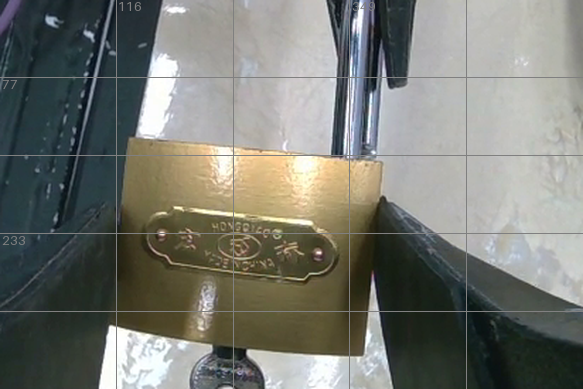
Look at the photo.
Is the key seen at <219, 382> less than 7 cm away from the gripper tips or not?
yes

